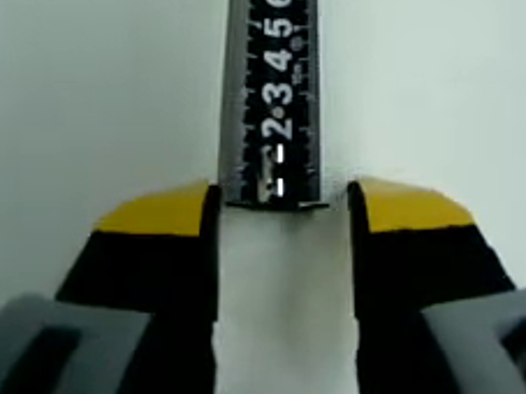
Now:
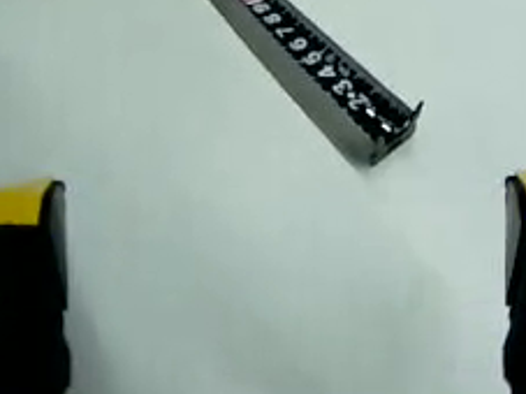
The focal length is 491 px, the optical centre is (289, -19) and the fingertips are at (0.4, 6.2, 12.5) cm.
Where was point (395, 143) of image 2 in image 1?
[279, 208]
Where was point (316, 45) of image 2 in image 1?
[297, 13]
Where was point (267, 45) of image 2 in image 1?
out of view
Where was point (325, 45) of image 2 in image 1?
[307, 21]
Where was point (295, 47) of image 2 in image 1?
out of view
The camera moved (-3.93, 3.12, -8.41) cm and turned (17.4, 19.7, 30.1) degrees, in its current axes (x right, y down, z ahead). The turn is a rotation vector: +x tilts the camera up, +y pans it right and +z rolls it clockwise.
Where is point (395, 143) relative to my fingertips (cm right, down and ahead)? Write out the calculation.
Same point in image 1: (279, 208)
Lens distortion: noticeable, but triangulation still works here
With the camera's turn undone = (279, 208) rotated by (-17.4, -19.7, -30.1) degrees = (283, 444)
Shift in y = 444 - 143 = 301 px
Pixels from centre = 444 - (-19) = 463 px
Depth = (focal length · move down - pixels from centre · move ahead) / shift = (491 · 3.12 - 463 · (-8.41)) / 301 = (1531.92 - (-3893.83)) / 301 = 5425.75 / 301 = 18.0 cm
Right of the camera ≈ 4.1 cm
Down from the camera ≈ 6.3 cm
From the fingertips = (right, down, depth) - fingertips = (4.1, 6.3, 18.0) - (0.4, 6.2, 12.5) = (3.7, 0.1, 5.5) cm
Would the fingertips close on that exact spot? no
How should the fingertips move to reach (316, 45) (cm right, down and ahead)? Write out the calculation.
Same point in image 1: (297, 13)
Lens distortion: small
With the camera's turn undone = (297, 13) rotated by (-17.4, -19.7, -30.1) degrees = (183, 208)
Shift in y = 208 - 45 = 163 px
Pixels from centre = 208 - (-19) = 227 px
Depth = (focal length · move down - pixels from centre · move ahead) / shift = (491 · 3.12 - 227 · (-8.41)) / 163 = (1531.92 - (-1909.07)) / 163 = 3440.99 / 163 = 21.1 cm
Right of the camera = (x - centre x) · depth / focal length = (316 - 289) · 21.1 / 491 = 1.2 cm
Down from the camera = (y - centre y) · depth / focal length = (45 - (-19)) · 21.1 / 491 = 2.8 cm
From the fingertips = (right, down, depth) - fingertips = (1.2, 2.8, 21.1) - (0.4, 6.2, 12.5) = (0.8, -3.4, 8.6) cm
Would the fingertips close on that exact spot? no
